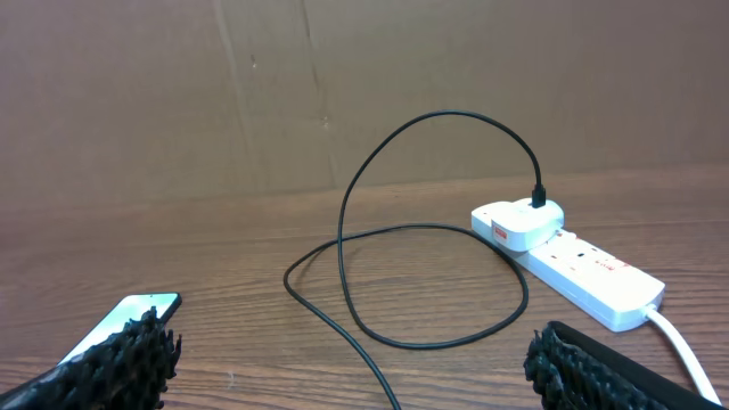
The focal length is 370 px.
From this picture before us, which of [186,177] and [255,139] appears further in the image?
[186,177]

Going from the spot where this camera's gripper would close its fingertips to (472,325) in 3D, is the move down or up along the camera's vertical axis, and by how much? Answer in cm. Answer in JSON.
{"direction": "down", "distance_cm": 7.5}

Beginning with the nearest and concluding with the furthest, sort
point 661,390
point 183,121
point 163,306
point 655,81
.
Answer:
point 661,390 → point 163,306 → point 655,81 → point 183,121

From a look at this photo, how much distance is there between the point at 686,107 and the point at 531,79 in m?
0.221

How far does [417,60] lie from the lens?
554 millimetres

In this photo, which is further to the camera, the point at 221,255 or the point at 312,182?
the point at 312,182

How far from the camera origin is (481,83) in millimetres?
553

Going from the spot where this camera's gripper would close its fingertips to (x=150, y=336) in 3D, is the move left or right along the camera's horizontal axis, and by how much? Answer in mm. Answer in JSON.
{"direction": "left", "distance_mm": 49}

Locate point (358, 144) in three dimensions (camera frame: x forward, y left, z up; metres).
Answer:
(0.622, 0.005, 0.099)

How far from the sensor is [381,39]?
549mm

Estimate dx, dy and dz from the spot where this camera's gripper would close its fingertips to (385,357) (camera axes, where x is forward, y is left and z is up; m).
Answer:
(0.220, -0.021, -0.096)

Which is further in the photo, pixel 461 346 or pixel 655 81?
pixel 655 81

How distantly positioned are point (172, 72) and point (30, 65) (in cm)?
27.4

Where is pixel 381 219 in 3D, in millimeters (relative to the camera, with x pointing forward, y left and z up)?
(532, -29, -23)

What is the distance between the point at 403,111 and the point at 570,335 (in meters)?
0.536

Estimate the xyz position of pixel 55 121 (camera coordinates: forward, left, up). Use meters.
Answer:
(0.693, 0.580, 0.155)

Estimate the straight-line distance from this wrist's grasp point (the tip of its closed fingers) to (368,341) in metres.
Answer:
0.255

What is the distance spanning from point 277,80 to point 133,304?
0.383m

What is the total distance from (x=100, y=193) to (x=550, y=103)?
0.848m

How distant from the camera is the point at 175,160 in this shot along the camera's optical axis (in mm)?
689

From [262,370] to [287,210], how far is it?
1.049 ft

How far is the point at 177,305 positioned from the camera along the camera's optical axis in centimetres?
41.7

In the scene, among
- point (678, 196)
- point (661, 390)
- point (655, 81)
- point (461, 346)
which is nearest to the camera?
point (661, 390)

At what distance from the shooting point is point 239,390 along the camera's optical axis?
1.002 feet

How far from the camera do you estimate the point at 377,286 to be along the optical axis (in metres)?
0.401

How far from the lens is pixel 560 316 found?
326 mm

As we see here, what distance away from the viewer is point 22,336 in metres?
0.411
